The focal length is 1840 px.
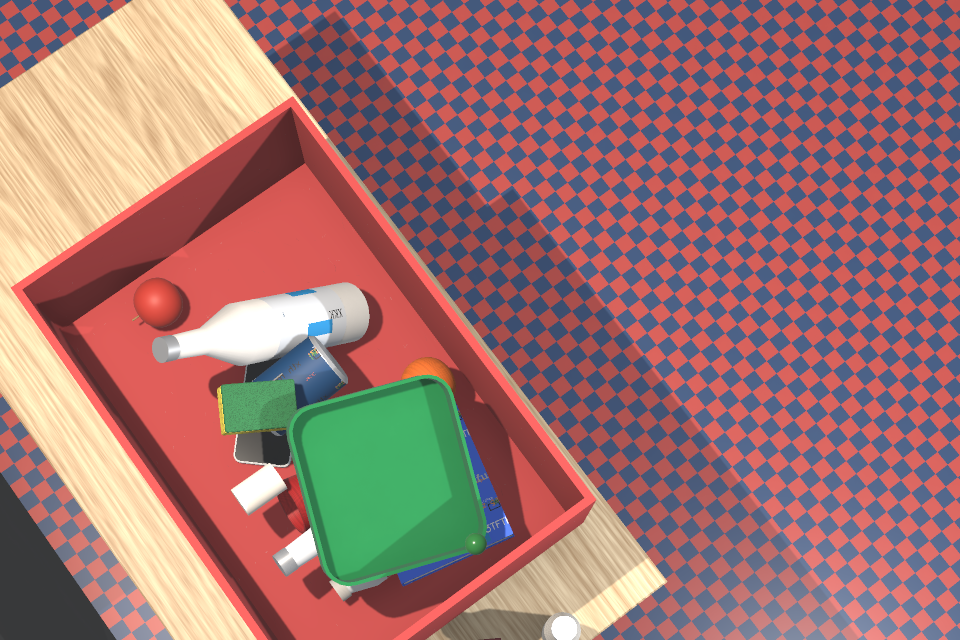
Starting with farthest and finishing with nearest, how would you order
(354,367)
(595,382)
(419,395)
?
(595,382) > (354,367) > (419,395)

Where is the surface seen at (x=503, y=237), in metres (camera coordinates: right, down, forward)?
(0.043, -0.150, 3.335)

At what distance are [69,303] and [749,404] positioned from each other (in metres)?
1.41

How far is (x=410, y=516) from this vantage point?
7.108 feet

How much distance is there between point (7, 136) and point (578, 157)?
125.3 cm

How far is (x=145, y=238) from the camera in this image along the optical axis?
2257 millimetres

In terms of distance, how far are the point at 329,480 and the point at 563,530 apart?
11.16 inches

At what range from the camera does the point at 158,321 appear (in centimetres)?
230.5

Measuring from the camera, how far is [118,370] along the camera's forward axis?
2.34m

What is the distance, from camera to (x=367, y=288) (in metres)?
2.37

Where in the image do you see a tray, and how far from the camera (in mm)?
[385, 479], 2162 mm

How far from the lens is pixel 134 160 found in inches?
94.62

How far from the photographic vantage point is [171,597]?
227.6 centimetres

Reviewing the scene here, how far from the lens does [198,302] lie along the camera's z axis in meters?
2.36

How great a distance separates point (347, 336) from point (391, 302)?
9.8cm

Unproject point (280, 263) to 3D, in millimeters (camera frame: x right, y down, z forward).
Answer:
(-257, -73, 2372)

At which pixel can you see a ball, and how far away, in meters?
(475, 543), 2.128 meters

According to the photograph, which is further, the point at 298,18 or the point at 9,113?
the point at 298,18

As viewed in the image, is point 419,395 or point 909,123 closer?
point 419,395
